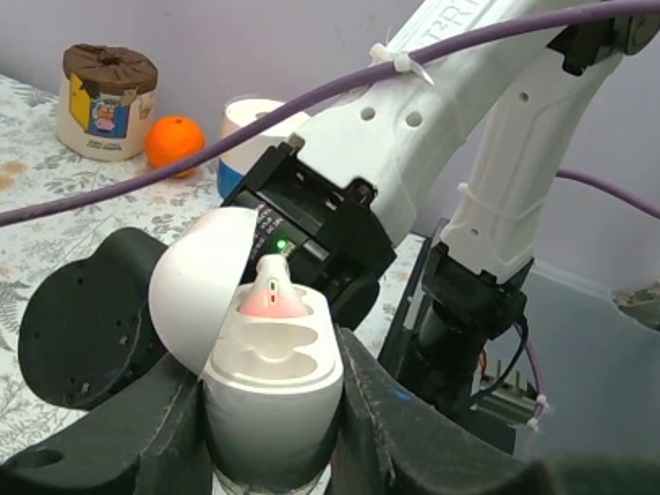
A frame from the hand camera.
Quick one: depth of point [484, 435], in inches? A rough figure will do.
23 inches

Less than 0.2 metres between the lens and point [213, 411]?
yep

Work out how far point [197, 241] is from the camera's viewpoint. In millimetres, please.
110 millimetres

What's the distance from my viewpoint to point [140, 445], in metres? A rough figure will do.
0.07 metres

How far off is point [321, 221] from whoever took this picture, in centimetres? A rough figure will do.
29 centimetres

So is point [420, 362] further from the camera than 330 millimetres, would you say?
yep

